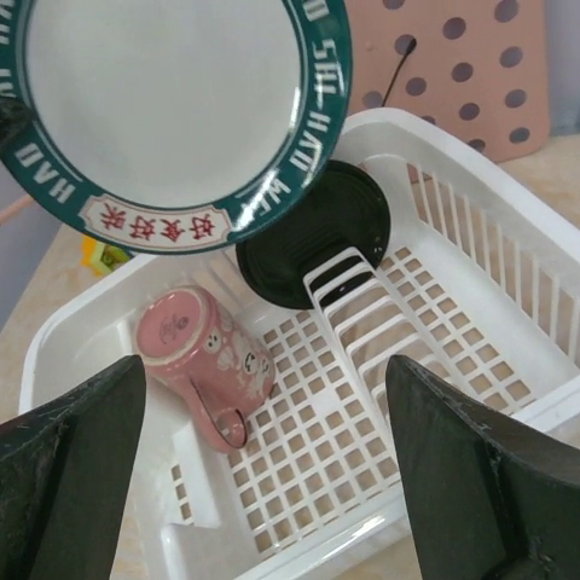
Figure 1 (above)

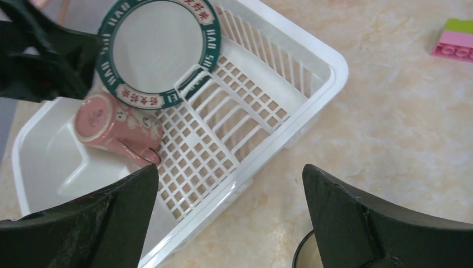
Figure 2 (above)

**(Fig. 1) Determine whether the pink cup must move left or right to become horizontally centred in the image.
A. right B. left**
A. right

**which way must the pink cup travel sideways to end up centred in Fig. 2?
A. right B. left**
A. right

